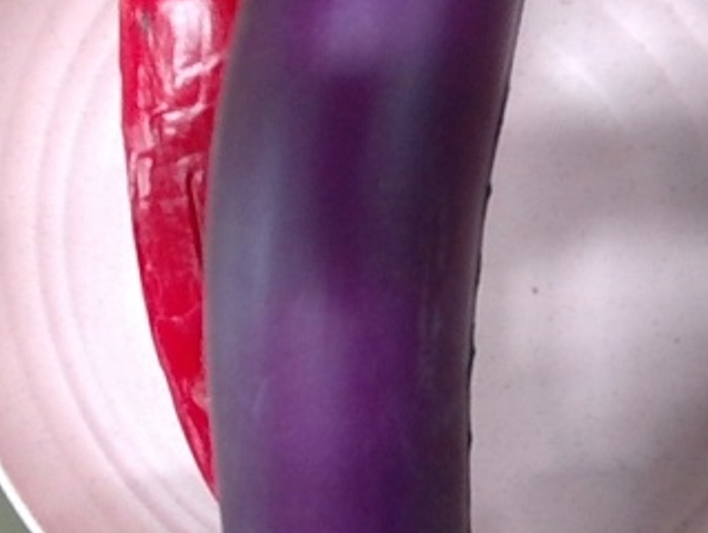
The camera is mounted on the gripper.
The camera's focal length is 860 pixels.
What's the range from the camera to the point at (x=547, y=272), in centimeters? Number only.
17.4
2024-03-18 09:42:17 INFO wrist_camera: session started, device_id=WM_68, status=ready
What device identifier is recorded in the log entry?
WM_68
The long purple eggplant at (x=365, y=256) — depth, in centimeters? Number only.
9.6
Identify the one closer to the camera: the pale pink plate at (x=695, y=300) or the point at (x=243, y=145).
point at (x=243, y=145)
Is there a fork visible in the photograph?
No, there is no fork visible in the photograph.
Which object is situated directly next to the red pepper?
A purple eggplant is next to the red pepper.
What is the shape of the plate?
Round
